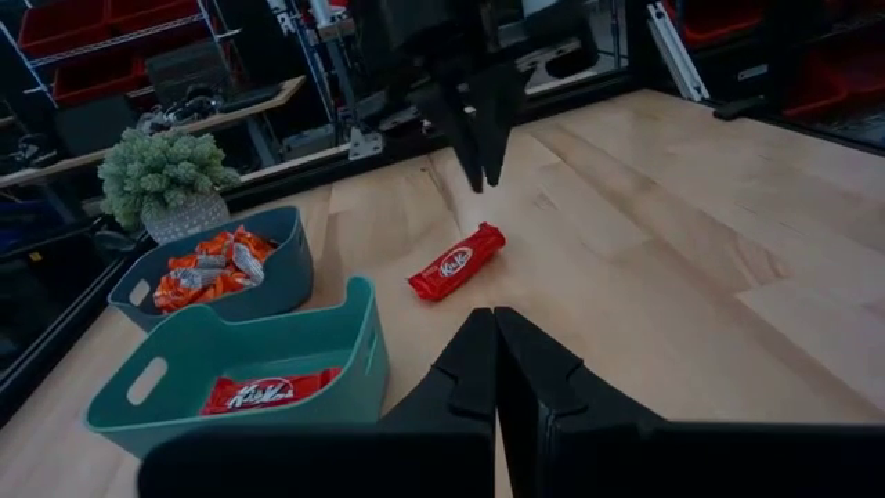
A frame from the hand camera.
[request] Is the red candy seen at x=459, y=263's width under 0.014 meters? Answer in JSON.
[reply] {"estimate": false}
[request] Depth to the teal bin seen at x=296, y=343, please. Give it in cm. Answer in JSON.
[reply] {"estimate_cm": 31.3}
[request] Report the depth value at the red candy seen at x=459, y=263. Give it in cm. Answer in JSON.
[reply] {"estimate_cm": 35.1}
